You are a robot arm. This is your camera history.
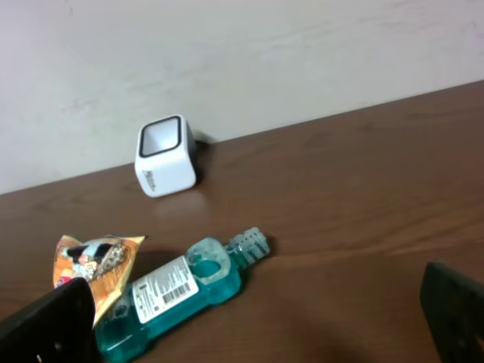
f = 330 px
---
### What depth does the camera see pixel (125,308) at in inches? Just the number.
11.3

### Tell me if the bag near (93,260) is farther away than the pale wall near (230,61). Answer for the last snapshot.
no

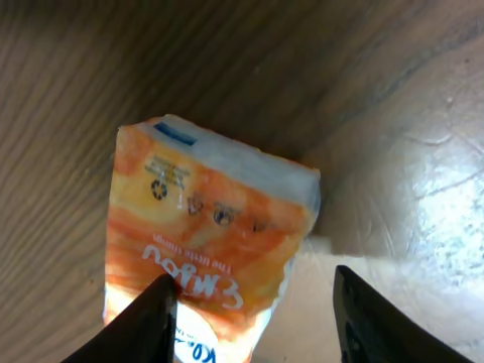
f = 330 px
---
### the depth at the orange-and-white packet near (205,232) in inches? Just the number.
3.2

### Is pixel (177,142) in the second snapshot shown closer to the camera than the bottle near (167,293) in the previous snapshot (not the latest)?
yes

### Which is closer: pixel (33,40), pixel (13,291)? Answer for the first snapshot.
pixel (13,291)

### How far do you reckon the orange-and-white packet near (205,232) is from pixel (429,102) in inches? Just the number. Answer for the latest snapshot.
2.6

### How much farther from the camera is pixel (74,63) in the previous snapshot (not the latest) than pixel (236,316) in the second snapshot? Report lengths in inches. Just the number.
19.3

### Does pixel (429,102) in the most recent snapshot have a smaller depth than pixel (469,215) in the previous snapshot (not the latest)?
yes

